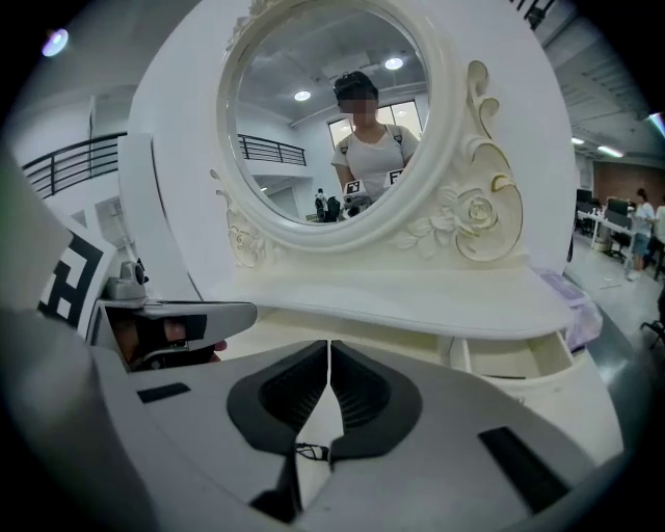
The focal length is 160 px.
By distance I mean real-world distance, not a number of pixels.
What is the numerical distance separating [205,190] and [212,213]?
79mm

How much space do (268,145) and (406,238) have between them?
18.712ft

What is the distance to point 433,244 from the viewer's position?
222 mm

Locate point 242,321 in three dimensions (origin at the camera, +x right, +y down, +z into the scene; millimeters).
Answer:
(-83, 53, 130)

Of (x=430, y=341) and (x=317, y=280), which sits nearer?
(x=430, y=341)

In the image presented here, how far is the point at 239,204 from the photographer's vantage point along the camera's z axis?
34.3 cm

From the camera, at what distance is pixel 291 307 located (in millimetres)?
253

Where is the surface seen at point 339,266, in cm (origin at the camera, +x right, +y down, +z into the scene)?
(1.5, 0.4, 31.7)

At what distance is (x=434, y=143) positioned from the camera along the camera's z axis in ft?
0.499

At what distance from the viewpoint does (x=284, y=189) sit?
5034mm

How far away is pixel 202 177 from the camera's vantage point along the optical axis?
1.230ft

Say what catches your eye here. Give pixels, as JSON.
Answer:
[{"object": "open drawer", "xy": [519, 357]}]

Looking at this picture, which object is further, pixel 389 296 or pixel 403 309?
pixel 389 296

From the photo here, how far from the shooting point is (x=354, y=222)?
0.250 m

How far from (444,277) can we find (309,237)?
0.812 ft

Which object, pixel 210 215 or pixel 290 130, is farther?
pixel 290 130

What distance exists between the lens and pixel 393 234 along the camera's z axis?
244mm

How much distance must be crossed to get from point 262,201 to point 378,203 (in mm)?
280
